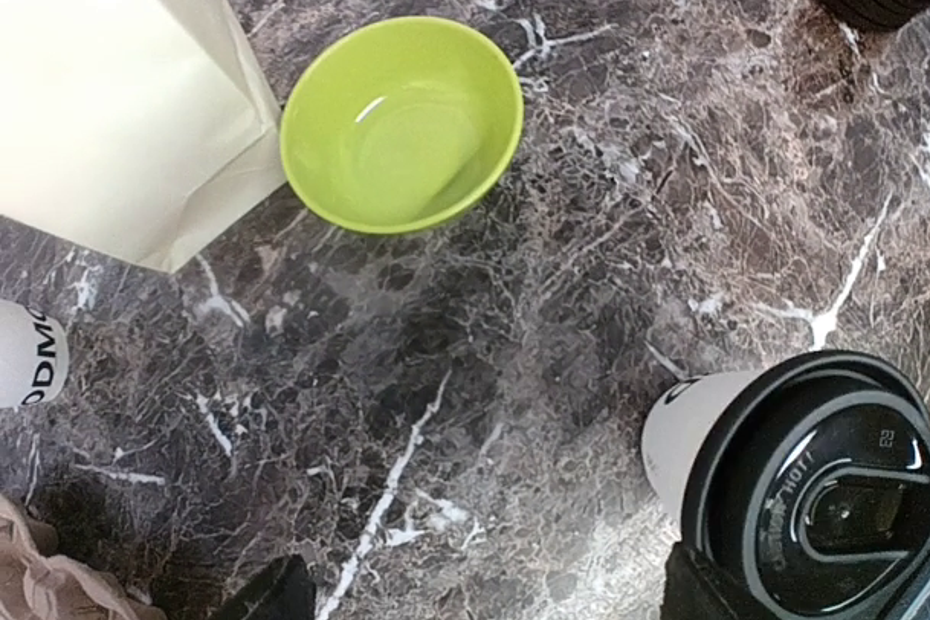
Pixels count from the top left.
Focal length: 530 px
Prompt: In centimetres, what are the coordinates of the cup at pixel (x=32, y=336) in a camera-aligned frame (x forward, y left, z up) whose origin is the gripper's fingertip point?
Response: (15.6, 28.3, 3.5)

